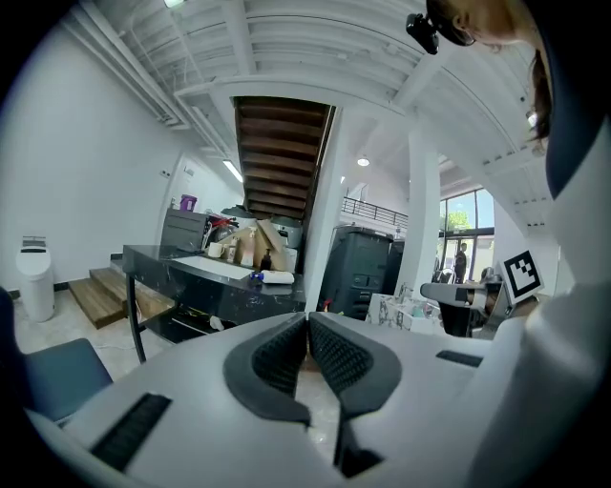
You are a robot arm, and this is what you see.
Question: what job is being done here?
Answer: it's not clear, since the gripper is empty and just seems to be held over a light surface.

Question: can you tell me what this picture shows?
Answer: a fisheye view from a gripper in a bright white room with a beamed ceiling, a dark cluttered table, a wooden staircase, big dark bins and part of a person at the upper right.

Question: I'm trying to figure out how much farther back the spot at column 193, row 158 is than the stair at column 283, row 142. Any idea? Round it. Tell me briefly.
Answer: Something like 0.4 m.

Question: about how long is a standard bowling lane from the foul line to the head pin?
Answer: it's 60 feet, or about 18.3 metres.

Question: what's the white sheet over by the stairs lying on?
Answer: it's lying on top of the dark table.

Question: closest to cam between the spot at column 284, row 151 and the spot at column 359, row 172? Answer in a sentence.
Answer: I'd say the spot at column 284, row 151.

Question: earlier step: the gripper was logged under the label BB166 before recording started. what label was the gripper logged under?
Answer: it was BB166.

